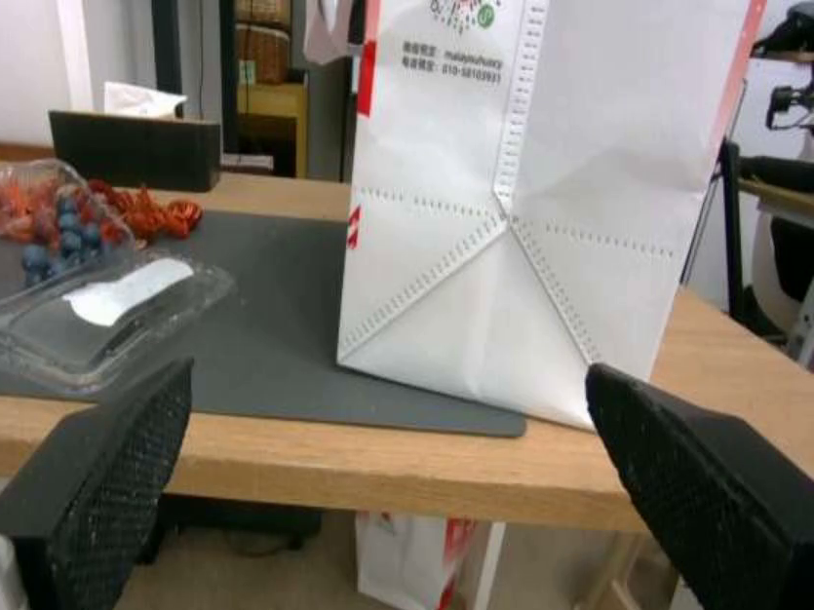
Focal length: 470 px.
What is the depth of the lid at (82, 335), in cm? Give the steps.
Real span ≈ 20.3 cm
Opposite edges: (8, 371), (219, 269)
Span in the image = √((219 − 8)² + (371 − 269)²) = 234 px
Distance = focal length × real span / span in the image = 470 × 20.3 / 234 = 40.8 cm
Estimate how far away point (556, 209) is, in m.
0.284
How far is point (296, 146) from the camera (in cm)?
249.7
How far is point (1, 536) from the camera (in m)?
0.069
